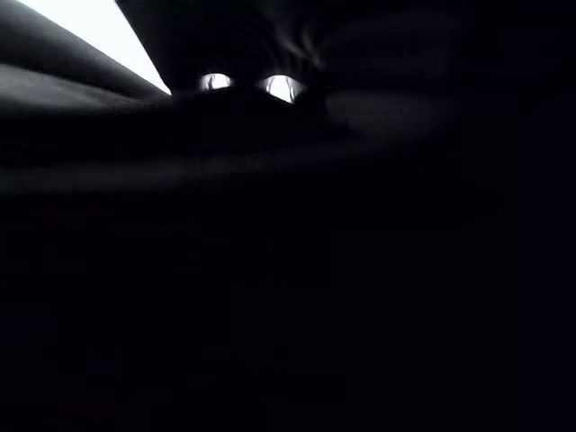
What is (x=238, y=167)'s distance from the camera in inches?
4.41

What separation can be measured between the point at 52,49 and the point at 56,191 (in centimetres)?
2.7

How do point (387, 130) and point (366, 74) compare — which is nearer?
point (366, 74)

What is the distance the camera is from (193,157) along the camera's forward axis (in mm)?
64

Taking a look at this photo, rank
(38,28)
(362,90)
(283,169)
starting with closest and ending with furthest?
1. (38,28)
2. (362,90)
3. (283,169)

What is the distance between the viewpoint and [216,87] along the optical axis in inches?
2.50

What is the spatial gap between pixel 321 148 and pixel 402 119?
0.03m

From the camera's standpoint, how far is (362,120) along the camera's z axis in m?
0.11

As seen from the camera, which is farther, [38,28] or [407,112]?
[407,112]

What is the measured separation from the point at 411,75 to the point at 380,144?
0.05 metres

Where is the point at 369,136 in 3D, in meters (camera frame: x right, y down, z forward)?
(0.029, -0.037, 0.109)

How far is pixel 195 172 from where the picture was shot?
6.6 centimetres

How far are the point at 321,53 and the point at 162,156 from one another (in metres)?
0.04

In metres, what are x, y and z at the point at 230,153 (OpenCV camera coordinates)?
(-0.025, -0.032, 0.113)

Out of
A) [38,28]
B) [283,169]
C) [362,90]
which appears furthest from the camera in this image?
[283,169]

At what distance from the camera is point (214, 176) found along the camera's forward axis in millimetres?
112

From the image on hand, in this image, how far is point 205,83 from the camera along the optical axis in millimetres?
64

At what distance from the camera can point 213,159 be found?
10.9cm

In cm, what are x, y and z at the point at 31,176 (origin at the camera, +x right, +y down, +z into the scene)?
(-5.1, -1.1, 5.5)

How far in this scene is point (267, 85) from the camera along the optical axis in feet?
0.21

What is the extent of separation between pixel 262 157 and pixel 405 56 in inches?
2.68
